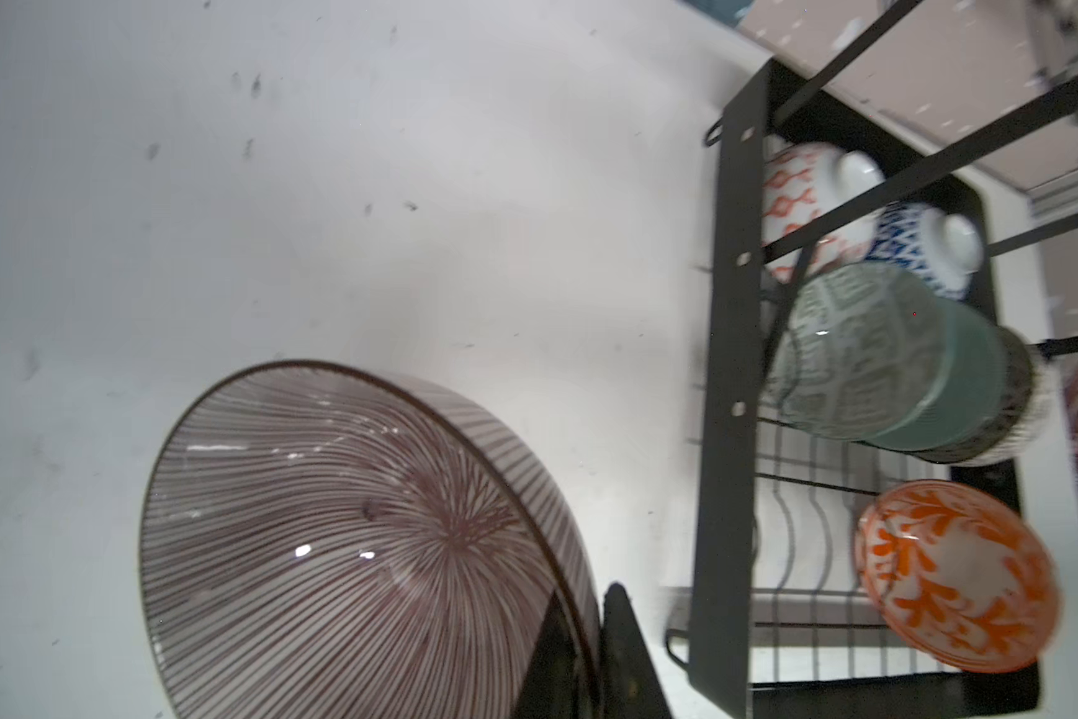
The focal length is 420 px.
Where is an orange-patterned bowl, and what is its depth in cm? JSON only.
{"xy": [954, 565], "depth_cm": 32.1}
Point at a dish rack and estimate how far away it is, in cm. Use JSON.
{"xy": [797, 658], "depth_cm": 30.3}
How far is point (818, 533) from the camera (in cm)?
33.7
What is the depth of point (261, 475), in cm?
11.4
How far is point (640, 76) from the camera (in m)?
0.352
